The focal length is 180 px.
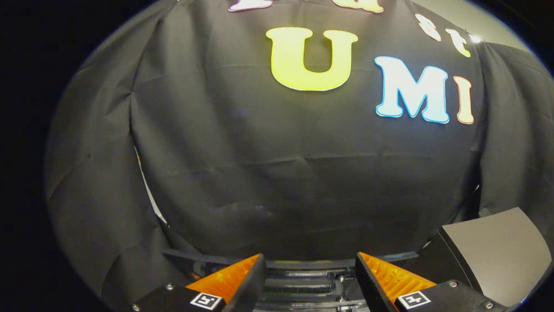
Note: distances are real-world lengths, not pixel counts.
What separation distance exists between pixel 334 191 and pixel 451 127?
654 mm

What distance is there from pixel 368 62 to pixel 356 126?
0.307m

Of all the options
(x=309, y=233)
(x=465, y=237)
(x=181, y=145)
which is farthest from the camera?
(x=309, y=233)

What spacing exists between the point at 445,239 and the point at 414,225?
0.734 meters

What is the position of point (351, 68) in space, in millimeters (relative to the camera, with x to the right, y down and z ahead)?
(251, -383, 574)

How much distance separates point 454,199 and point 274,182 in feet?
3.279

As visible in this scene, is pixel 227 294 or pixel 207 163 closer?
pixel 227 294

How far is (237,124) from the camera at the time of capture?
1.951 ft

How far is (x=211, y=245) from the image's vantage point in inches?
24.67

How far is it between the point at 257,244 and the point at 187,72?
2.542ft

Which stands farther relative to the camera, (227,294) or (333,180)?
(333,180)

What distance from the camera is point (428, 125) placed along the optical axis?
0.566 metres

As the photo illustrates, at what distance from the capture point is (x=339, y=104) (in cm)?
61.1

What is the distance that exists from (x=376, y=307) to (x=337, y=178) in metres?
0.628

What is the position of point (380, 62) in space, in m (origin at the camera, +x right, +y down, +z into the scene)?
(0.366, -0.443, 0.549)

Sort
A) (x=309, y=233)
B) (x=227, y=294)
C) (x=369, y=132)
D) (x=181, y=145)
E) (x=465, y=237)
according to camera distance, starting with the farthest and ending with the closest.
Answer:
(x=309, y=233) > (x=369, y=132) > (x=181, y=145) > (x=465, y=237) > (x=227, y=294)

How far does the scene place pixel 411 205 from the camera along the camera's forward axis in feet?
2.176

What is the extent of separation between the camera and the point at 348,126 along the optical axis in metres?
0.625

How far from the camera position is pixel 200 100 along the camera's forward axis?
21.16 inches

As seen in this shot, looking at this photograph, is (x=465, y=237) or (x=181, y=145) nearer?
(x=465, y=237)

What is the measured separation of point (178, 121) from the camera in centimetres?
52.4

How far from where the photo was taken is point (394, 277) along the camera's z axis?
7.2 cm

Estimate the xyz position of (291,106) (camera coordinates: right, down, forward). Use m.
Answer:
(0.044, -0.195, 0.615)
